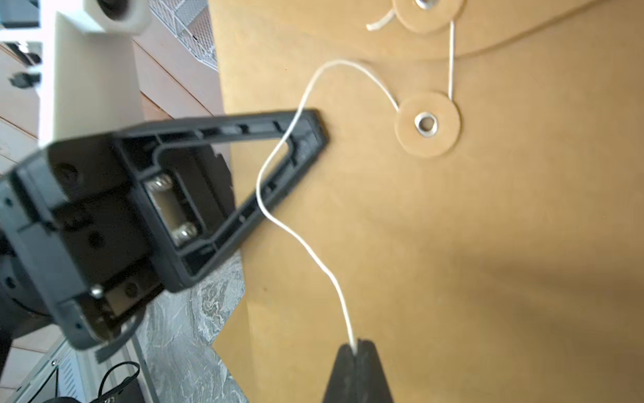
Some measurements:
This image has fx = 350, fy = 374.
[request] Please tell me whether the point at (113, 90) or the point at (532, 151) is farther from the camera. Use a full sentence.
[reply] Of the point at (113, 90) and the point at (532, 151), the one with the larger depth is the point at (113, 90).
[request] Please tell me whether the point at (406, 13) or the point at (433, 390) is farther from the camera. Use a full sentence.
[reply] Of the point at (406, 13) and the point at (433, 390), the one with the larger depth is the point at (433, 390).
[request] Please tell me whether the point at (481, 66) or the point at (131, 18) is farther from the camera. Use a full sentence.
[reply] Of the point at (481, 66) and the point at (131, 18), the one with the larger depth is the point at (131, 18).
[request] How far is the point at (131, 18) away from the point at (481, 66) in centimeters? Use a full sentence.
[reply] The 3D distance between the point at (131, 18) and the point at (481, 66) comes to 14.2 cm.
